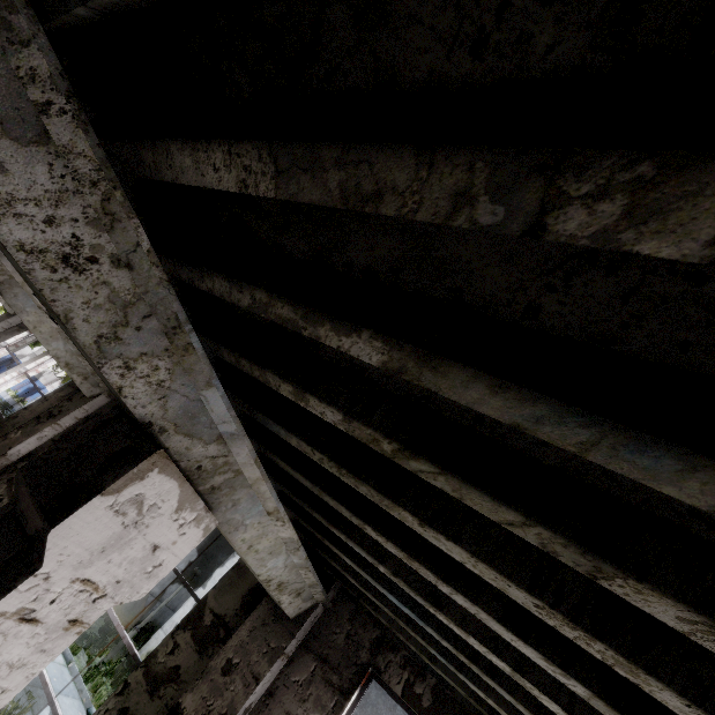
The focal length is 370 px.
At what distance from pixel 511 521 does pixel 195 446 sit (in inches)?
68.2

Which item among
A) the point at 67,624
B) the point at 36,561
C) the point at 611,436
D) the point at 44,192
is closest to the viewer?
the point at 611,436

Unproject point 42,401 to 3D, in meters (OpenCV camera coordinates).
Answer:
(-6.65, 0.92, 7.83)

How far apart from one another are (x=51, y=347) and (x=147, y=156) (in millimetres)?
6861

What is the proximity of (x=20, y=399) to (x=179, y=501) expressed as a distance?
4733cm

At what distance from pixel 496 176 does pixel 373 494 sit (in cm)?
166

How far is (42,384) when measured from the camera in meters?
42.8

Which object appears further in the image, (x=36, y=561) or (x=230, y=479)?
(x=230, y=479)

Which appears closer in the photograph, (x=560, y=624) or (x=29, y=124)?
(x=29, y=124)

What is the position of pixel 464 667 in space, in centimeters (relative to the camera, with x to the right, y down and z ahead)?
(84, 242, 292)

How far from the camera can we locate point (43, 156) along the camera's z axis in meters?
1.24

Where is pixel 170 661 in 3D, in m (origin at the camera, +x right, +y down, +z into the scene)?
(-2.04, 3.31, 4.08)

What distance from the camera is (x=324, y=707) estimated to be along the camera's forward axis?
364 centimetres

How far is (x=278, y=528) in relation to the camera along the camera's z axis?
3.00 metres

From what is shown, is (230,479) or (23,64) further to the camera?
(230,479)

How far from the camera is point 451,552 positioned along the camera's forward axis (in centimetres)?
173

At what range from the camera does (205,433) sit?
2164mm

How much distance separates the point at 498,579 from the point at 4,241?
2296mm

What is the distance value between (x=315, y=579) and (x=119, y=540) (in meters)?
2.33

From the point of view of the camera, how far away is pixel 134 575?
2063 mm

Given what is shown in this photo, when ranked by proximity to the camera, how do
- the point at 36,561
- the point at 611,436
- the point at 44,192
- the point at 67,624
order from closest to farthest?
the point at 611,436 → the point at 44,192 → the point at 36,561 → the point at 67,624

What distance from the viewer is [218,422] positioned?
7.07 ft

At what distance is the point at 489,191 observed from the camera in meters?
0.69
